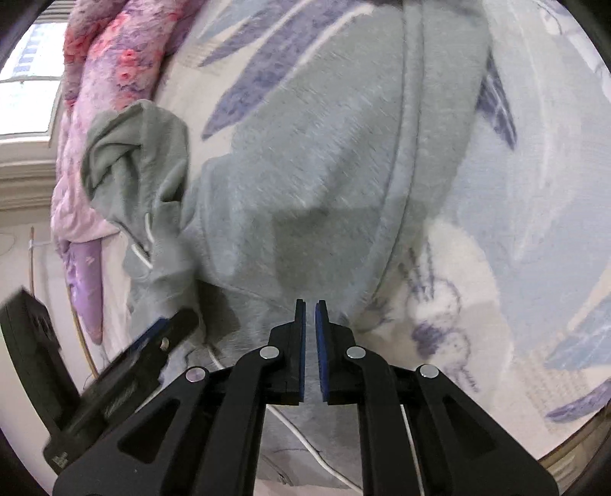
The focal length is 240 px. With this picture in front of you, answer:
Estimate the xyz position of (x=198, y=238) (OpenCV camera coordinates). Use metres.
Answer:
(-0.099, -0.007, 0.200)

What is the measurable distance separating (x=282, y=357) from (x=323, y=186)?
100 mm

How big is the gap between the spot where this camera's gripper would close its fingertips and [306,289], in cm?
3.2

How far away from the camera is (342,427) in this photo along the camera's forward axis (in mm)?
153

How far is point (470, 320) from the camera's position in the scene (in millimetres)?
116

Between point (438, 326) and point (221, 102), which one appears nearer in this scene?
point (438, 326)

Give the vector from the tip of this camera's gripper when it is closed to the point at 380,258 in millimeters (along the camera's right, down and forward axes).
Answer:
(43, -29, 7)

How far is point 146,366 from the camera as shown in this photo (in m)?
0.13

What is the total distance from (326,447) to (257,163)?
26.1 centimetres

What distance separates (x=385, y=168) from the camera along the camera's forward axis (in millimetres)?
125

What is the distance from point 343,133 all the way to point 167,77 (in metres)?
0.37

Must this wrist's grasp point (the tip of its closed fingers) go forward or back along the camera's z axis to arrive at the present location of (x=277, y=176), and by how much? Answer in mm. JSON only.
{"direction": "forward", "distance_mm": 23}

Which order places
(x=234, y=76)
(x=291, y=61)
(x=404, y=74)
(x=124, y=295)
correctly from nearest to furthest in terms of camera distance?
(x=404, y=74)
(x=291, y=61)
(x=234, y=76)
(x=124, y=295)

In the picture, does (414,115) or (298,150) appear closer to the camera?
(414,115)

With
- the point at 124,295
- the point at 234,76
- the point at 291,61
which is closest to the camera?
the point at 291,61

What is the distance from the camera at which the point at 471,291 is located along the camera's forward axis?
0.12 meters

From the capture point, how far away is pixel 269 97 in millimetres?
160

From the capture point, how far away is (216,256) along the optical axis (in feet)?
0.60

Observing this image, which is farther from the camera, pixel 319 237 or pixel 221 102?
pixel 221 102

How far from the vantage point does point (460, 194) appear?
0.368 ft

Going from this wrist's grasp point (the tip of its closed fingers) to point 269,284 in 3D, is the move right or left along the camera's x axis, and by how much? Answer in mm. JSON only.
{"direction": "left", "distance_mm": 28}

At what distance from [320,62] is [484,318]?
0.21 meters

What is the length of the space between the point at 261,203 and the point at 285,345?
102 mm

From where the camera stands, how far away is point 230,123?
19.8 cm

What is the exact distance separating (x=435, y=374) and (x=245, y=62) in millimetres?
288

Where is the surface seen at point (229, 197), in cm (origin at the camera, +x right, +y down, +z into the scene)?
(-5.9, -3.8, 17.2)

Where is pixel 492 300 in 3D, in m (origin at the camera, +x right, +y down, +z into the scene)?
(0.114, 0.033, 0.108)
